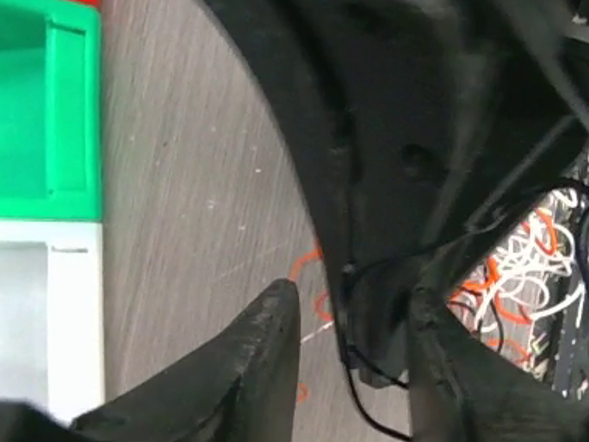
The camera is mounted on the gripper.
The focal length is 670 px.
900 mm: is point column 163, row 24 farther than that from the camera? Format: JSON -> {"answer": false}
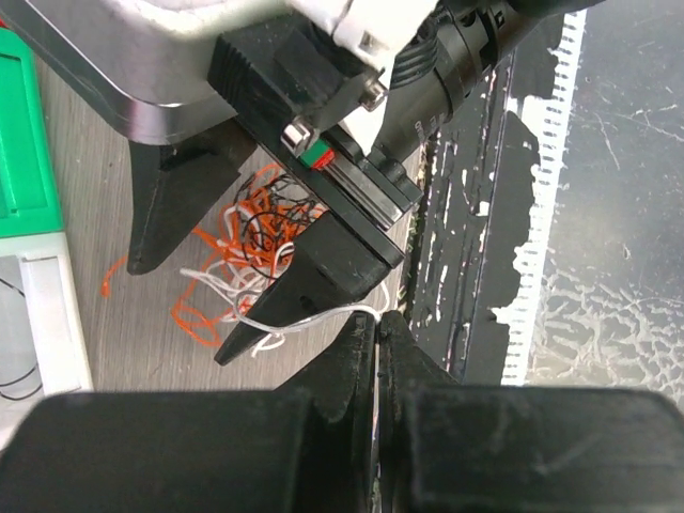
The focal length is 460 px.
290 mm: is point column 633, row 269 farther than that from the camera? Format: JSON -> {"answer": true}
